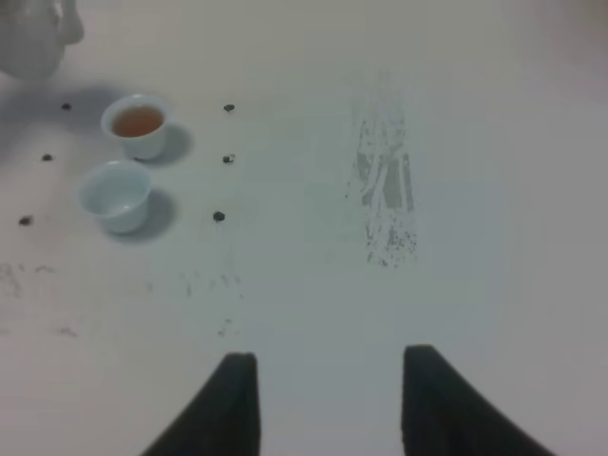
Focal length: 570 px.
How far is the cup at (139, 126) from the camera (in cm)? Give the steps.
Physical size ~ 5.6 cm
Edge pixels: (100, 122), (166, 130)
Size in pixels = sqrt((166 - 100)**2 + (130 - 122)**2) = 66 px
Depth = focal length * physical size / size in pixels = 570 * 5.6 / 66 = 48.4 cm
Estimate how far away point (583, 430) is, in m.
0.360
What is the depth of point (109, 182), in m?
0.466
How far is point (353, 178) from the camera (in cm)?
50.4
